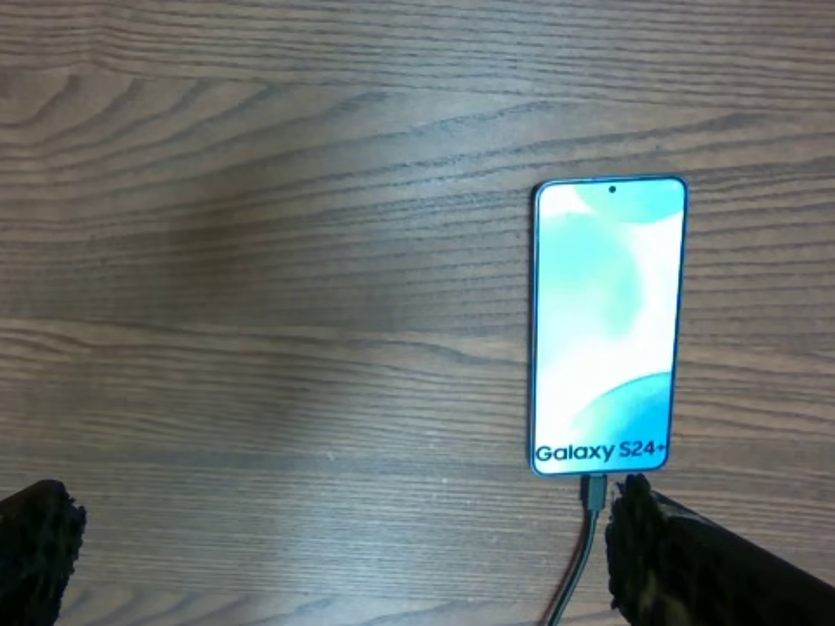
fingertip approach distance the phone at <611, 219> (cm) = 19.9
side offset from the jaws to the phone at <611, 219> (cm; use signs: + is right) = 12.8
